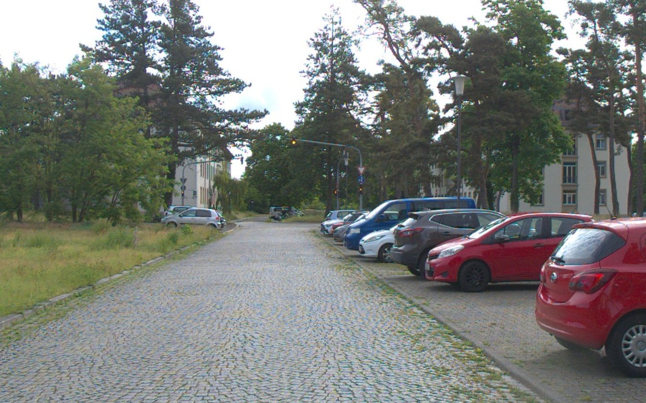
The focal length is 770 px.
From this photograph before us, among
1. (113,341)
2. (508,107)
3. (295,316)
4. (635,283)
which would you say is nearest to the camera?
(635,283)

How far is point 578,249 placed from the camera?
28.3 ft

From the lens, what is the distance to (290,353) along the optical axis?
8.05 metres

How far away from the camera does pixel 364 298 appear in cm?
1372

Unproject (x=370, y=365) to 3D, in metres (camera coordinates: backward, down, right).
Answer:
(-7.53, 1.53, 0.47)

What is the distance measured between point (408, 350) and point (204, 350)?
7.46 ft

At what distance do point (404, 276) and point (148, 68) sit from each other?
51732 millimetres

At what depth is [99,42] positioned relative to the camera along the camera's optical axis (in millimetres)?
67032

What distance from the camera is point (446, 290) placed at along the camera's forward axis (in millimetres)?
15067

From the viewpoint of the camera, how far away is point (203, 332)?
9.51 m

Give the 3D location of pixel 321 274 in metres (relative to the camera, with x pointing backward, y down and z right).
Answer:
(-18.30, 1.67, -0.03)

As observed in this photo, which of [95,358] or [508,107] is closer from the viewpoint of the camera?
[95,358]

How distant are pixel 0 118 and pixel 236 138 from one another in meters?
26.3

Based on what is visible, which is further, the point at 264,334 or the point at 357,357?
the point at 264,334

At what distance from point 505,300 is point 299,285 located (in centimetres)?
419

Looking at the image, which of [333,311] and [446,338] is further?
[333,311]

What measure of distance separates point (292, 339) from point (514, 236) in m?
7.40

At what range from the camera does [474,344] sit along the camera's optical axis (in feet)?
30.7

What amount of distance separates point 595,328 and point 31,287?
32.3 ft

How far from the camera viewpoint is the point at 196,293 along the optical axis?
14.3 m

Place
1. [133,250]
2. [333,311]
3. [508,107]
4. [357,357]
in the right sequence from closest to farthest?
[357,357] → [333,311] → [133,250] → [508,107]

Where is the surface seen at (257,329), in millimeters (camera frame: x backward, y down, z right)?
(-9847, 1560, -838)

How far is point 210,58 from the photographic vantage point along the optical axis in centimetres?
7065
